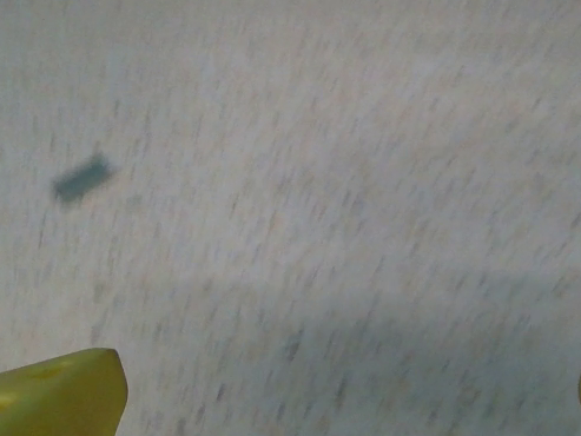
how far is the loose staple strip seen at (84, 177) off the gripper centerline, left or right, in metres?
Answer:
0.126 metres to the left
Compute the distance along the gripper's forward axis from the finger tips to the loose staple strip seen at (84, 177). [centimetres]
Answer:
13.2 centimetres
